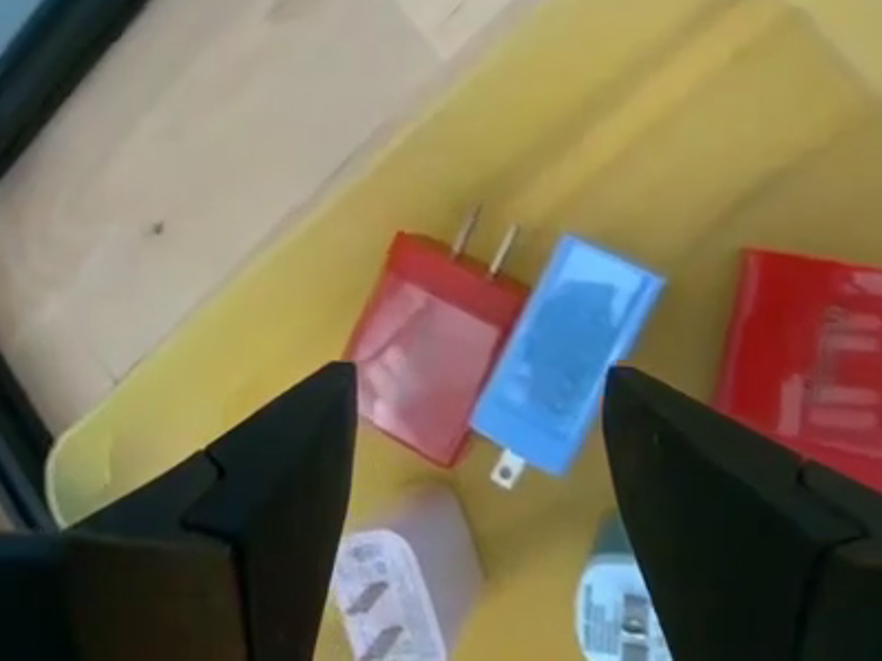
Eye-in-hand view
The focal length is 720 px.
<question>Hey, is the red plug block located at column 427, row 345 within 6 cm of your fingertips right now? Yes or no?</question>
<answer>No.</answer>
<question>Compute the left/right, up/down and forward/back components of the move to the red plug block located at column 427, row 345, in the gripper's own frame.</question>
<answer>0.6 cm left, then 3.5 cm down, then 8.8 cm forward.</answer>
